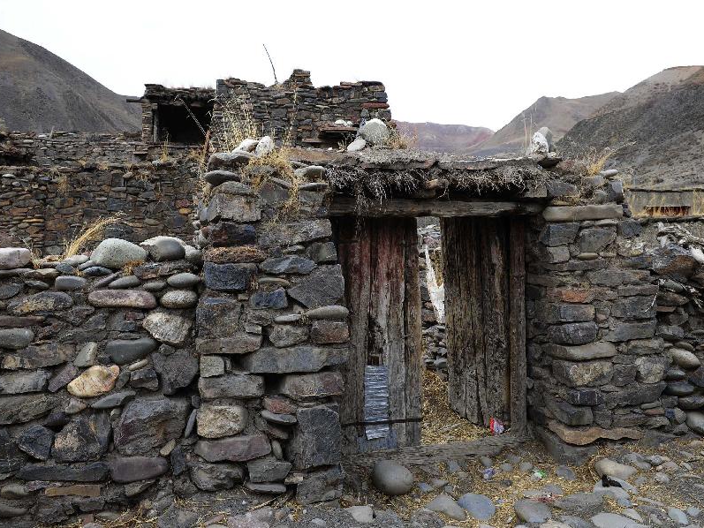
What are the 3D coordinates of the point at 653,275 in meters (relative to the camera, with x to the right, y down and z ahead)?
(2.59, 0.10, 4.03)

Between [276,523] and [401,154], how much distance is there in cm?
266

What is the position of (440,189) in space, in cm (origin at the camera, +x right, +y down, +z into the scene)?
(71, -60, 379)

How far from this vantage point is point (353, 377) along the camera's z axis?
4117 mm

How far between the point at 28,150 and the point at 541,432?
12.2 metres

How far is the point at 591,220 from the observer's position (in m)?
3.94

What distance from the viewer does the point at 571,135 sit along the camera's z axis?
23936 mm

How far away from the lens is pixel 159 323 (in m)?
3.06

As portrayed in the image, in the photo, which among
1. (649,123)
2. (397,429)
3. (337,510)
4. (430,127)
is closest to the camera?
(337,510)

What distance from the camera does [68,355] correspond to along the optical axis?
3017mm

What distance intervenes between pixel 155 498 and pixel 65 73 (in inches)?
1561

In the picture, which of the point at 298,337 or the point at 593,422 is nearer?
the point at 298,337

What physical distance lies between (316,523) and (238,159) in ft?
7.69

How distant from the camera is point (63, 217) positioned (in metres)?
8.44

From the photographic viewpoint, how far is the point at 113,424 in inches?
117

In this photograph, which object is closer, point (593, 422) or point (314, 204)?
point (314, 204)

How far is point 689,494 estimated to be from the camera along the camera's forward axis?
3.32 m

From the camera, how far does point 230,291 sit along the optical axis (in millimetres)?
3011

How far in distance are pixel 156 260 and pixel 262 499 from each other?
5.58ft

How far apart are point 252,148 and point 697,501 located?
398cm

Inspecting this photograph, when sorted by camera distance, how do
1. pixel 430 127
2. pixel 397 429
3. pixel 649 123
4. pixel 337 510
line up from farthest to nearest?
pixel 430 127
pixel 649 123
pixel 397 429
pixel 337 510

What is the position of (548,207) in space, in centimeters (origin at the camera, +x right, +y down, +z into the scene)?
(167, -49, 398)
